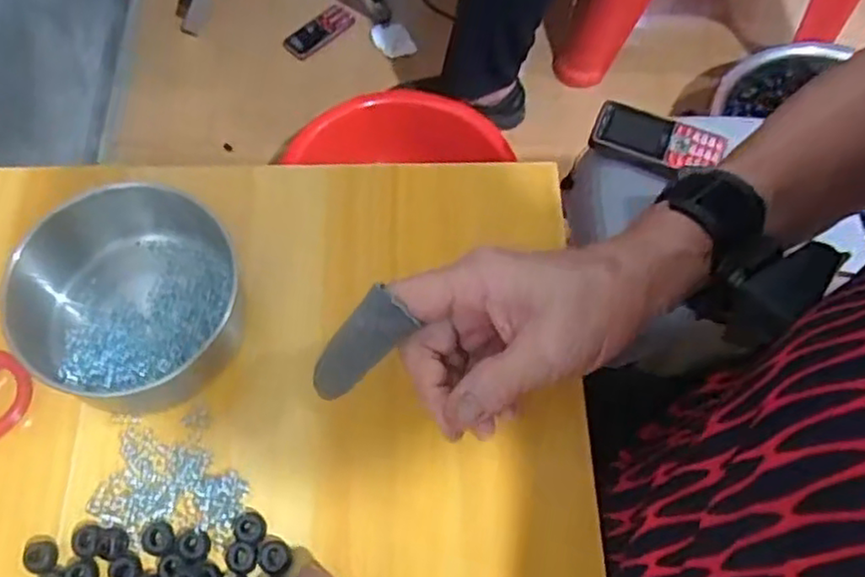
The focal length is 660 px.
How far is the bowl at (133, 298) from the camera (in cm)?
38.8
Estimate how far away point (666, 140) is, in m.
0.668
